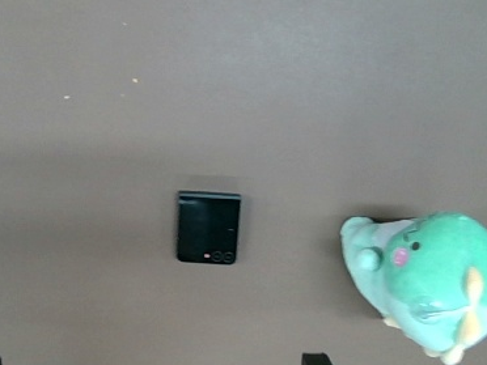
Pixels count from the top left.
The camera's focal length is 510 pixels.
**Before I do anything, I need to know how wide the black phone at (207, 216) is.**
0.068m

